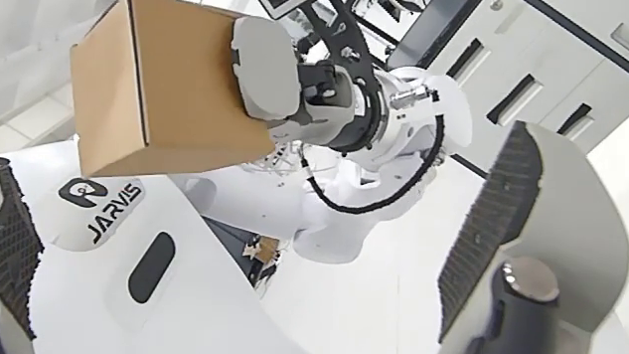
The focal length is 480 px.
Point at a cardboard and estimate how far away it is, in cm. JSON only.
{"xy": [152, 73], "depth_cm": 22.7}
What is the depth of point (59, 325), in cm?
29.4
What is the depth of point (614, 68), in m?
0.96
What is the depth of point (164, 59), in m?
0.23
